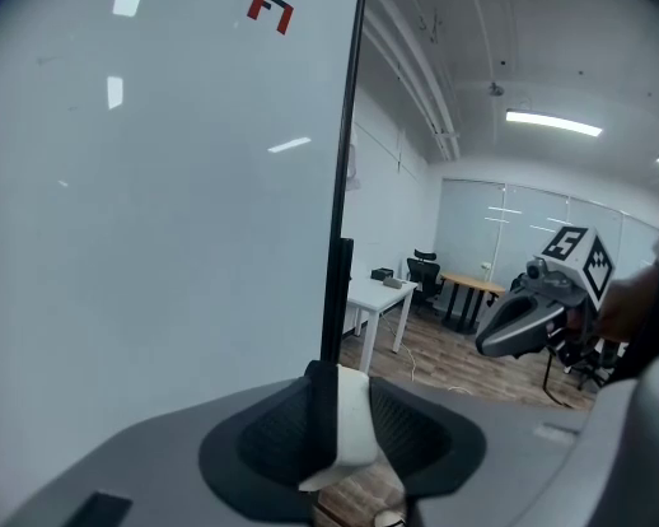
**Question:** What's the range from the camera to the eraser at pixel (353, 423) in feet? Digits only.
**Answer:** 0.3

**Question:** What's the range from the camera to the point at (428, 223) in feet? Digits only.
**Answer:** 10.4

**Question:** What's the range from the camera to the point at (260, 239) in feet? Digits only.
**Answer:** 0.6

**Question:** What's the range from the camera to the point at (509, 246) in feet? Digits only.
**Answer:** 8.1

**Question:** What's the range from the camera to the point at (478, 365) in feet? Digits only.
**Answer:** 5.2

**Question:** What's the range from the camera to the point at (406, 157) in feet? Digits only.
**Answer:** 8.0

